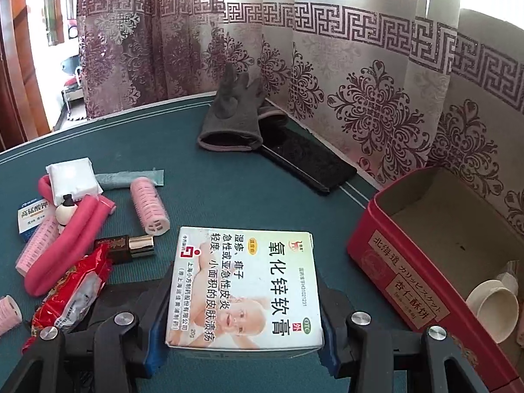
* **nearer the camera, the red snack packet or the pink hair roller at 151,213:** The red snack packet
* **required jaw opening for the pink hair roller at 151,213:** 2.7cm
